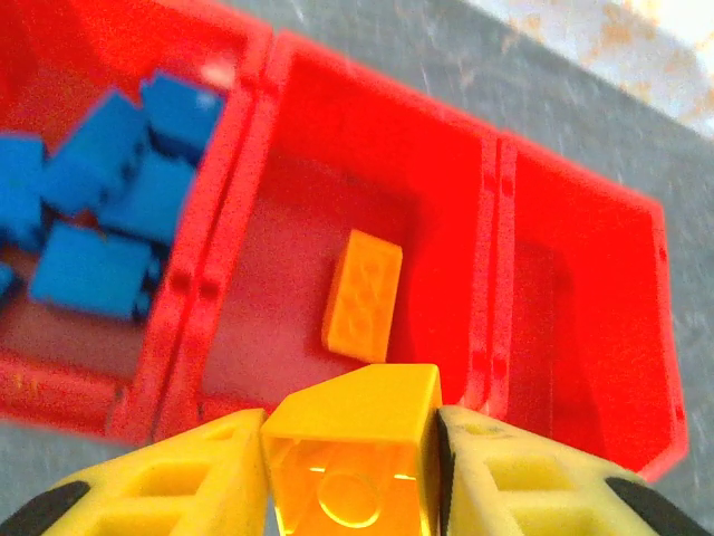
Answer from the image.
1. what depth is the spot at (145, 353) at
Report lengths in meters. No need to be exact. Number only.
0.15
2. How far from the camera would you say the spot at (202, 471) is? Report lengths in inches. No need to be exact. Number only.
3
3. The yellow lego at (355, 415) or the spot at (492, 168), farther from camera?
spot at (492, 168)
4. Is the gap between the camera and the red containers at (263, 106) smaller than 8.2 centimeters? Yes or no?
No
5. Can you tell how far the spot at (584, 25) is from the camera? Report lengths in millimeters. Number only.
405
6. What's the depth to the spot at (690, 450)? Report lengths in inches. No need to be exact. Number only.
13
